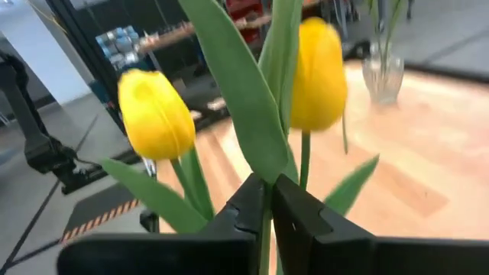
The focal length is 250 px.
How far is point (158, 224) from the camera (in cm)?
49.3
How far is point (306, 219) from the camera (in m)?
0.066
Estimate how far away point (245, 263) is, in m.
0.035
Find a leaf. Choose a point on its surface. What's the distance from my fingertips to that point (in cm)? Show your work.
Where the fingertips would meet: pixel (269, 181), depth ≈ 10.9 cm
Leaf: pixel (233, 67), depth ≈ 8.7 cm
Forward = object depth - fingertip depth = 8.7 - 10.9 = -2.2 cm
Right of the fingertips ≈ -1.5 cm
Down from the fingertips ≈ -4.4 cm
Straight-line distance = sqrt(forward^2 + right^2 + down^2) = sqrt((-2.2)^2 + (-1.5)^2 + (-4.4)^2) = 5.1 cm
